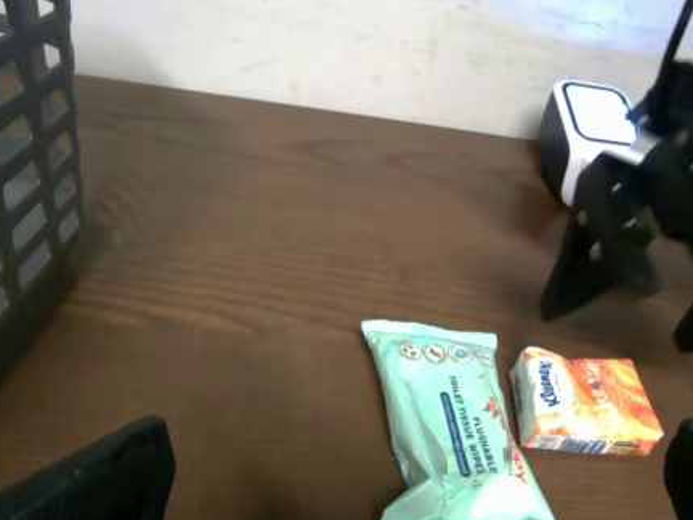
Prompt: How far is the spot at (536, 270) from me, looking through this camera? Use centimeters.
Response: 40.1 cm

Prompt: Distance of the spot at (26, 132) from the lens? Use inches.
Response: 10.7 in

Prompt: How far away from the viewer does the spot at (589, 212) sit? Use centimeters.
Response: 21.4 cm

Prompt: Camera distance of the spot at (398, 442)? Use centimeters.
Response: 25.9 cm

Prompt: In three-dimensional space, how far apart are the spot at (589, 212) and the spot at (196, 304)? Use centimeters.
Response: 23.8 cm

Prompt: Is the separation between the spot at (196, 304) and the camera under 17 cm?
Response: no

